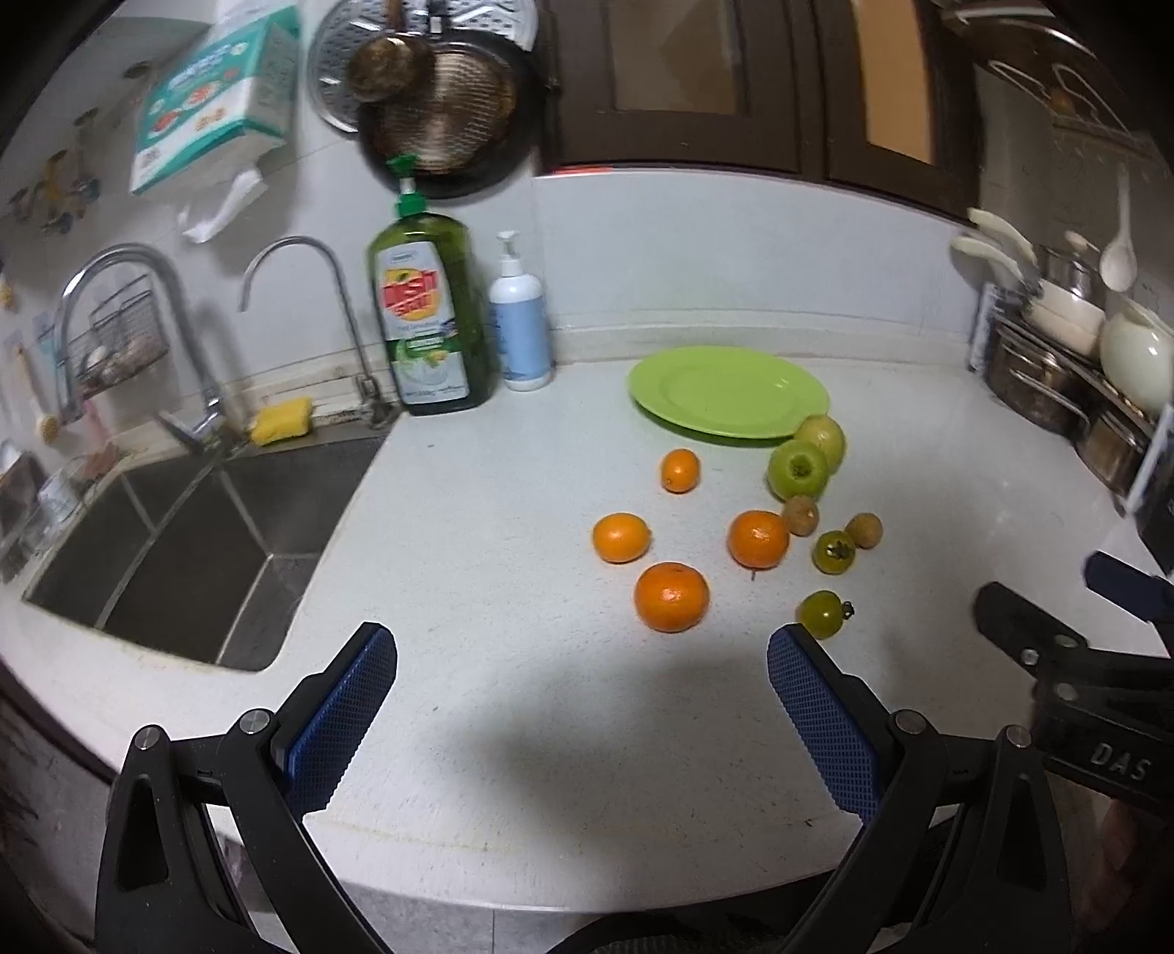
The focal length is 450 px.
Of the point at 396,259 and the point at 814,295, the point at 396,259 is higher.
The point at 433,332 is 10.1 cm above the countertop.
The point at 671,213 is 19.5 cm above the countertop.
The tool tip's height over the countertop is 11.7 cm.
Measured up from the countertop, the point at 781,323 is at 4.8 cm.
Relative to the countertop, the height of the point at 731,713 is 0.0 cm.
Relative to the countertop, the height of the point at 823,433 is 4.1 cm.
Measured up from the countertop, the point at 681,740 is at 0.0 cm.
